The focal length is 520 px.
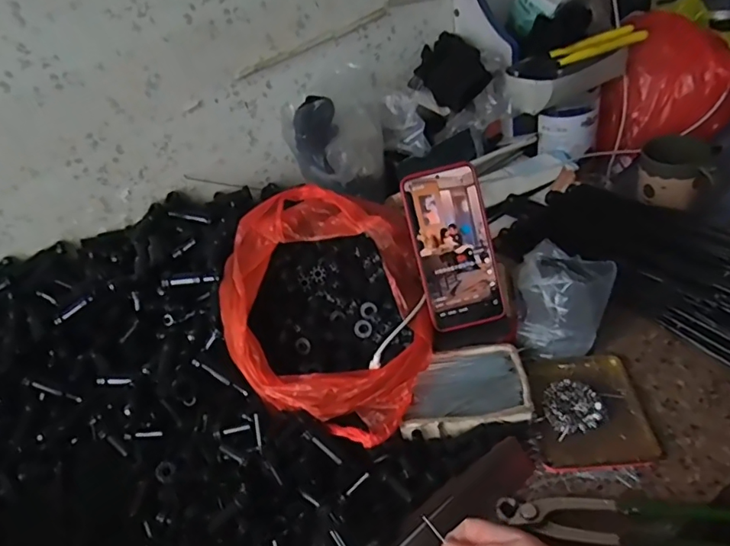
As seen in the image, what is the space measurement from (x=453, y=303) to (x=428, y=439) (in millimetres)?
138

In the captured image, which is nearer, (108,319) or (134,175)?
(108,319)

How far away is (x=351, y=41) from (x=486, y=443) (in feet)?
1.966

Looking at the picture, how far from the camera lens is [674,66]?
77.7 centimetres

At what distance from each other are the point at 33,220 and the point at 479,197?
0.559 m

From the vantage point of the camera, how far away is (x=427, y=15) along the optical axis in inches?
32.84

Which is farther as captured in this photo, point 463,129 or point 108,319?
point 463,129

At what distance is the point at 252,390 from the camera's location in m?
0.531

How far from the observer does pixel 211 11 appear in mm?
655

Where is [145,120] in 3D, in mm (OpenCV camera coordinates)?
(-287, -199, 674)

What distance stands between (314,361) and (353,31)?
1.673 ft

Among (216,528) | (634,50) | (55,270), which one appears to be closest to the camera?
(216,528)

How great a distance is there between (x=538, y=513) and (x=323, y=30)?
26.10 inches

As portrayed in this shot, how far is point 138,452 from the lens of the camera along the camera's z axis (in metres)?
0.500

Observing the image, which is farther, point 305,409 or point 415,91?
point 415,91

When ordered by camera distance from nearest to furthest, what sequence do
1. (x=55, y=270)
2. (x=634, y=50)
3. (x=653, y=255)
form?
(x=653, y=255)
(x=55, y=270)
(x=634, y=50)

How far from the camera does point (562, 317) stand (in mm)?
510

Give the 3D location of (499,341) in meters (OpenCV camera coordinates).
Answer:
(0.142, 0.072, 0.543)

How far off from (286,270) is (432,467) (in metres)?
0.271

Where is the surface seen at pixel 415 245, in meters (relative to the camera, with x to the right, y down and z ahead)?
(0.052, -0.029, 0.528)

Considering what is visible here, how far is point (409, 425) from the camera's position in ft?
1.602

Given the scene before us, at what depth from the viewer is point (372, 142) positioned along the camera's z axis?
0.729 metres

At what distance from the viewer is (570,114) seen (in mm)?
818
